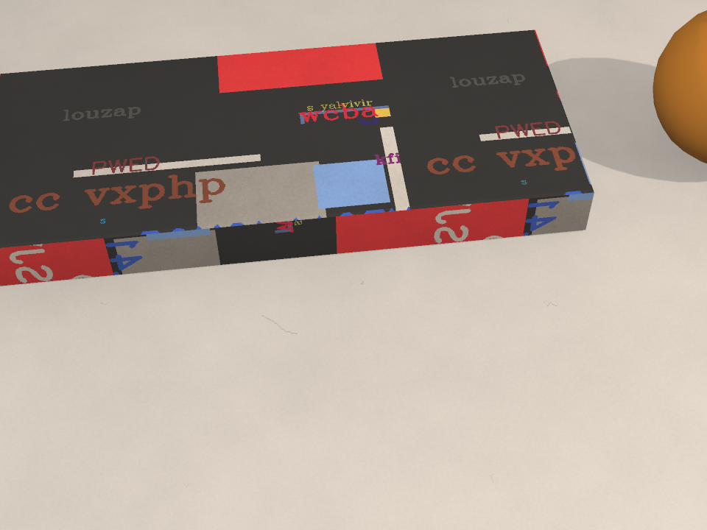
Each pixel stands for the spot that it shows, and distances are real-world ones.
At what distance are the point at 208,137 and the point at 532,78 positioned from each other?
4.82 inches

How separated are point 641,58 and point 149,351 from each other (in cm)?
23.4

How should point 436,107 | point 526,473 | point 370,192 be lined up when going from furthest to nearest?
point 436,107 → point 370,192 → point 526,473

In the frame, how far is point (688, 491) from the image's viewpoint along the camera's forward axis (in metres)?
0.321

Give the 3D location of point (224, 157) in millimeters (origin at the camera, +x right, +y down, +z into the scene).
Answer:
(-45, -38, 383)

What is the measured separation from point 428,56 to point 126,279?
142mm

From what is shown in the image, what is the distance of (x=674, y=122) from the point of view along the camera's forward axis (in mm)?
387

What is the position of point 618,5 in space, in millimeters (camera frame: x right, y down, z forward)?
(114, -111, 471)

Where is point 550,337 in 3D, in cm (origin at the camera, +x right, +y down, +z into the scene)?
(6.4, 2.4, 35.7)

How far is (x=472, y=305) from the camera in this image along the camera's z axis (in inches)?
14.42

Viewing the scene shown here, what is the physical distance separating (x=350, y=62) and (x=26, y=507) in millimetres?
200

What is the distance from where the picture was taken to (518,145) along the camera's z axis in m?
0.386

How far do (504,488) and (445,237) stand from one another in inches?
3.78

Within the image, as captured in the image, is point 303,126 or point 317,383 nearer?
point 317,383

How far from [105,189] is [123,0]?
13.7cm

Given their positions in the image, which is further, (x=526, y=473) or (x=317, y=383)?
(x=317, y=383)

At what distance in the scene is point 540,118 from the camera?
39.5 centimetres

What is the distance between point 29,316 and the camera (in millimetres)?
365

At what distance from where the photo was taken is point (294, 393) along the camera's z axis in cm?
34.4

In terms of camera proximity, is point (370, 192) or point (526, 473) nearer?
point (526, 473)

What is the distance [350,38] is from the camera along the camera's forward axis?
45.8 centimetres

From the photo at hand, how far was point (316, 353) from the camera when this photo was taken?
1.162ft

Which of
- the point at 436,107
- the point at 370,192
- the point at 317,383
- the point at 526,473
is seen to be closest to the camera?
the point at 526,473
